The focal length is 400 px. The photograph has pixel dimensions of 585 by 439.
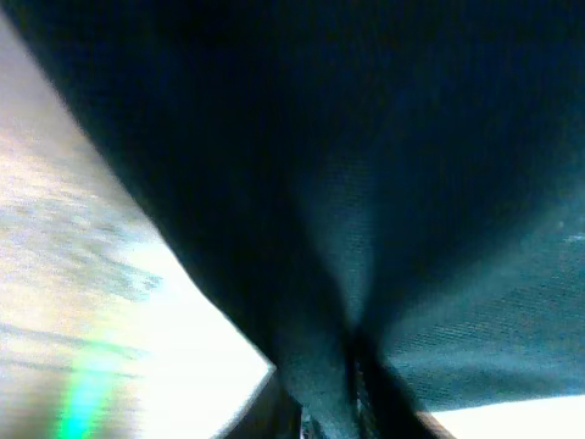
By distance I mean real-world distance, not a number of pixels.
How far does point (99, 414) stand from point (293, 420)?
0.093m

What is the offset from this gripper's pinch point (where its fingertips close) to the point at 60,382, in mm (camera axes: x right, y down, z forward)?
(-71, 11, 19)

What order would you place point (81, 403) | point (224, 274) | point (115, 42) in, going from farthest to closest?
point (81, 403) → point (224, 274) → point (115, 42)

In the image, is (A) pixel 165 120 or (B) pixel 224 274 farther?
(B) pixel 224 274

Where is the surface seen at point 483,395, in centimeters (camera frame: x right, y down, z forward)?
(6.4, 5.9, 12.6)

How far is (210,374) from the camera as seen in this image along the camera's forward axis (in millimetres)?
113

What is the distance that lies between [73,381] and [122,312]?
40 mm

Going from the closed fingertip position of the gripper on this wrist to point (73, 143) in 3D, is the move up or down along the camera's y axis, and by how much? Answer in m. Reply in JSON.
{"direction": "up", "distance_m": 0.045}

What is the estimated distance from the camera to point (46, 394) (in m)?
0.119

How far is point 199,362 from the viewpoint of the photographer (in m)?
0.107

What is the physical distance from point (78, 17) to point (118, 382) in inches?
3.89

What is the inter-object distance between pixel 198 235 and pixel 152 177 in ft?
0.048

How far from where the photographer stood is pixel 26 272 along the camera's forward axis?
80 millimetres

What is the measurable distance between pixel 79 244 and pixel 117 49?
3.8cm

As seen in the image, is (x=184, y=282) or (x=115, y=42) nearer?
(x=115, y=42)

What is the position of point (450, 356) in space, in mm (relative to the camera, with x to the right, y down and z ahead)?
(45, 39, 110)

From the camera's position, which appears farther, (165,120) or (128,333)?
(128,333)

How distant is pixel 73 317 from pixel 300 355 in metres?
0.051

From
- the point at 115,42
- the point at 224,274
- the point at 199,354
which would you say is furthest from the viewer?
the point at 199,354

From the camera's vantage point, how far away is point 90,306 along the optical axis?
8.8cm

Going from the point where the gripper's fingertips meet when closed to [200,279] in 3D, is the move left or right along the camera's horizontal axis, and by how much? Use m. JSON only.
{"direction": "left", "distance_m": 0.026}

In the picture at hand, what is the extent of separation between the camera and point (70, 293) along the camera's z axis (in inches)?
3.34

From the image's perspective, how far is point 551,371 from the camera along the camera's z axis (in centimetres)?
11.6

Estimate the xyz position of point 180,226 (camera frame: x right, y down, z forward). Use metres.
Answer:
(-0.020, 0.001, 0.073)

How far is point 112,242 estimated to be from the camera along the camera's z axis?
0.242ft

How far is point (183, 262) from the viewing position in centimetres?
7.9

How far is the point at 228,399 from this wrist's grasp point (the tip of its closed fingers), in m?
0.046
